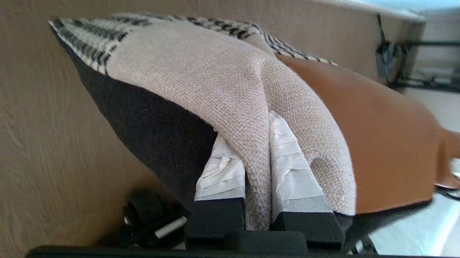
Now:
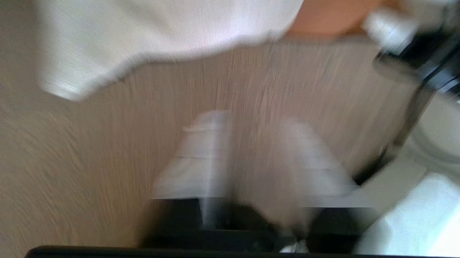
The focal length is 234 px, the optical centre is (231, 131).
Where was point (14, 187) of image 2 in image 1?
out of view
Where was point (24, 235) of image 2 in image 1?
out of view
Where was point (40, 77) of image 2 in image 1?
out of view
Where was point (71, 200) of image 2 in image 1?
[2, 186]
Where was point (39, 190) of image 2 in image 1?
out of view
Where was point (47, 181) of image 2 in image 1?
out of view
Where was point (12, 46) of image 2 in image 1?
out of view
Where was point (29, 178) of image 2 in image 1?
out of view
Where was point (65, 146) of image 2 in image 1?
out of view
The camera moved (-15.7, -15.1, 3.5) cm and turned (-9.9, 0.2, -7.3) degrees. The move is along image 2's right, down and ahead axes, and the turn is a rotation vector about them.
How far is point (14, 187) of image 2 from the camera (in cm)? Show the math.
Same point in image 1: out of view, so can't triangulate
Depth ≈ 34.0 cm
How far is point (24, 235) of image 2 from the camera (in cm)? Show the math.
Same point in image 1: out of view, so can't triangulate
Depth ≈ 38.0 cm
